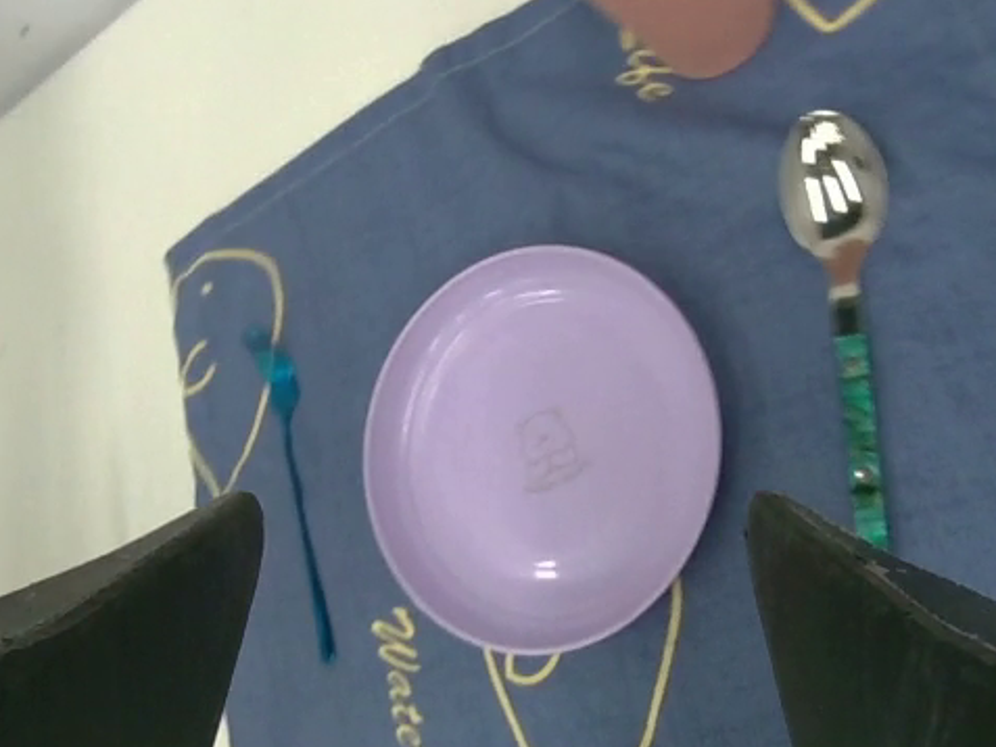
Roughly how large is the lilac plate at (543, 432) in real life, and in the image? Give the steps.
Physical size ~ 19.8 cm
Opposite edges: (541, 247), (541, 652)
Size in the image = 652 - 247 = 405 px
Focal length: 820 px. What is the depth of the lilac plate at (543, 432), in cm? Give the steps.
Depth = focal length * physical size / size in the image = 820 * 19.8 / 405 = 40.1 cm
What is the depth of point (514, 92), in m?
0.46
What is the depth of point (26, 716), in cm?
7.8
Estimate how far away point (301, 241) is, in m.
0.54
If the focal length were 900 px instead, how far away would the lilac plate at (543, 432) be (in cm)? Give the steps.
Depth = focal length * physical size / size in the image = 900 * 19.8 / 405 = 44.0 cm
